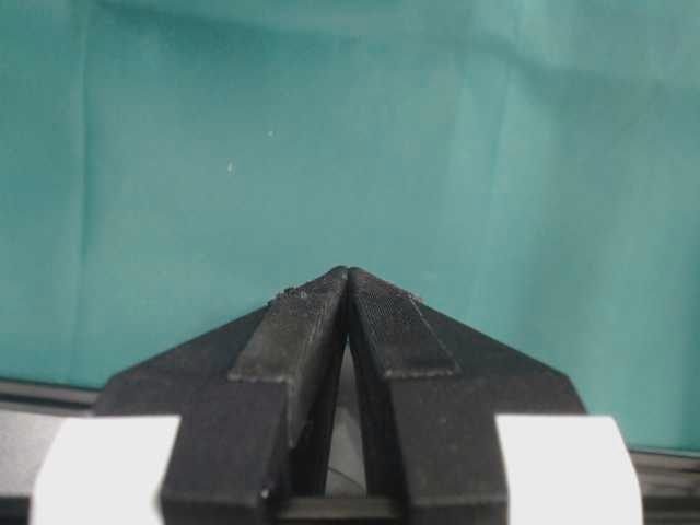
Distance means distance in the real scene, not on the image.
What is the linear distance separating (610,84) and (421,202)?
123mm

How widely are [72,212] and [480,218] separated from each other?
227mm

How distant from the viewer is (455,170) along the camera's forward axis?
1.275 feet

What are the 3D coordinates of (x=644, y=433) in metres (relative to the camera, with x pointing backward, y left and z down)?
(-0.423, -0.187, 0.107)

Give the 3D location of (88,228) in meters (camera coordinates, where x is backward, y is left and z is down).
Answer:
(-0.385, 0.138, -0.017)

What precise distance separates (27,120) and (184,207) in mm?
95

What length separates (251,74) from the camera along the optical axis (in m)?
0.374

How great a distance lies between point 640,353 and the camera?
0.413 metres

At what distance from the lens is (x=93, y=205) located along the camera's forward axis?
1.257 ft

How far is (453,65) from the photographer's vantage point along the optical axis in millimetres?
378

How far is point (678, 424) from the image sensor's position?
1.387ft

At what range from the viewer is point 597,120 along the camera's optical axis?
0.387 m

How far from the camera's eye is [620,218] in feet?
1.305

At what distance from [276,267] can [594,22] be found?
22.0 centimetres

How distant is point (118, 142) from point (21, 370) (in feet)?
0.469

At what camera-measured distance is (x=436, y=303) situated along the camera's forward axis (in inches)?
15.77

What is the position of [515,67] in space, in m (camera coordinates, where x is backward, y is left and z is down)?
(-0.380, -0.097, -0.104)

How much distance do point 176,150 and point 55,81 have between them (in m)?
0.073
